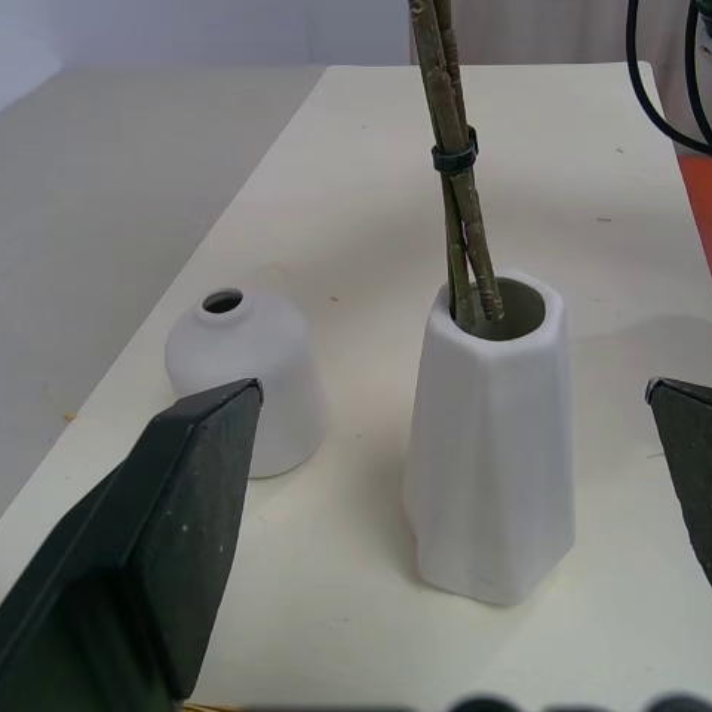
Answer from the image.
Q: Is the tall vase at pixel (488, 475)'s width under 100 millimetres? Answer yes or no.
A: yes
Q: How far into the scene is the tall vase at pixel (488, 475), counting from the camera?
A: 0.198 metres
